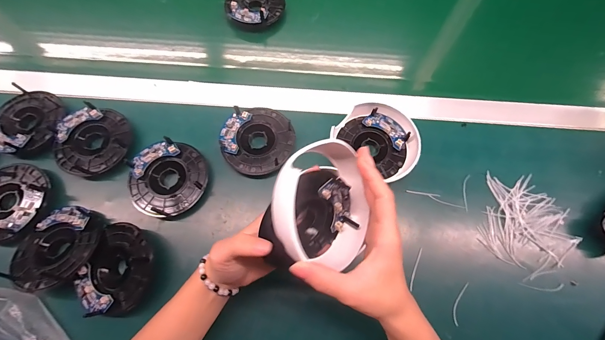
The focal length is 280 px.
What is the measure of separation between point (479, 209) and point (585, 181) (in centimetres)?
16.7

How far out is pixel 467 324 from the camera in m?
0.335

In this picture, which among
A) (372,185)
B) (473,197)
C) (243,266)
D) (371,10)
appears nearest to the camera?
(372,185)

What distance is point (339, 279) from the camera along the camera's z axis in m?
0.216

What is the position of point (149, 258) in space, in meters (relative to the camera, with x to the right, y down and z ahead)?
(-0.177, 0.102, 0.326)

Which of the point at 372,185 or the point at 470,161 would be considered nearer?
the point at 372,185

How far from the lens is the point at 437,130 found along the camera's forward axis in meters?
0.420

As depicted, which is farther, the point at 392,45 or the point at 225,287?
the point at 392,45

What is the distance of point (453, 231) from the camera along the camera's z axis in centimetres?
37.2

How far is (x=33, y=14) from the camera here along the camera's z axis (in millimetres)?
890

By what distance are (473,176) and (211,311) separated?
376mm

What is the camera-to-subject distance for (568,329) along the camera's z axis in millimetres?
336

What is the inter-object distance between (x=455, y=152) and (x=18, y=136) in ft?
2.010

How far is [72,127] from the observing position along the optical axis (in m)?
0.396

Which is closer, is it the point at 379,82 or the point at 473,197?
the point at 473,197

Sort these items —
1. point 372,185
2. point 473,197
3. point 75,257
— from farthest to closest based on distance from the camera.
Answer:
point 473,197 > point 75,257 > point 372,185

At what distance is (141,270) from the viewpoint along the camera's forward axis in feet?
1.065

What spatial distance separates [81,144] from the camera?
395 mm

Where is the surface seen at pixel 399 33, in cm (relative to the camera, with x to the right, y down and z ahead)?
(64.5, -90.6, 186.6)

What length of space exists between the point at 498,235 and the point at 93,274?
1.669 ft

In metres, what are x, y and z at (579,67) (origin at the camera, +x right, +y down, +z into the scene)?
(0.970, -0.359, 0.987)

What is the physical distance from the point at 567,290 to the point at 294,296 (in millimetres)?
341

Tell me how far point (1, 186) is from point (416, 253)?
1.809 ft
